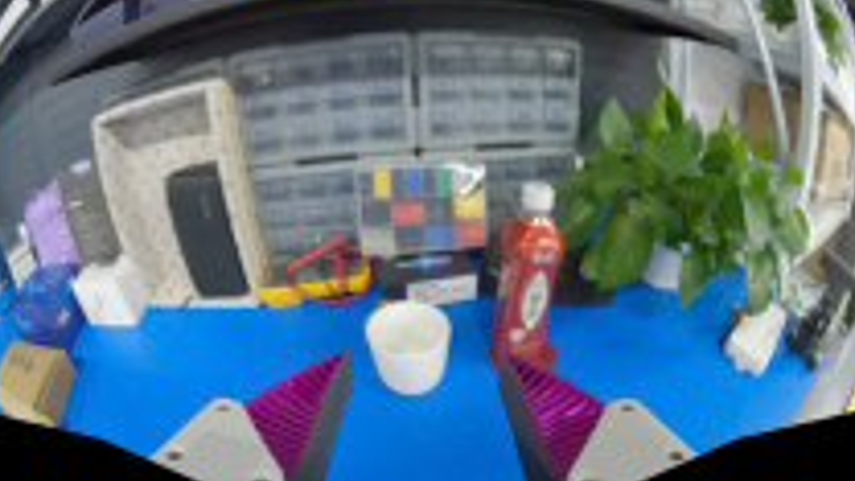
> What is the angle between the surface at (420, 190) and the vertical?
roughly 16°
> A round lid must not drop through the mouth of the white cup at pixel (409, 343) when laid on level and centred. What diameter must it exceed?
roughly 0.08m
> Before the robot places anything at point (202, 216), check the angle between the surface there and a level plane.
roughly 88°
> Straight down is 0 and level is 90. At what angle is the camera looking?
roughly 61°
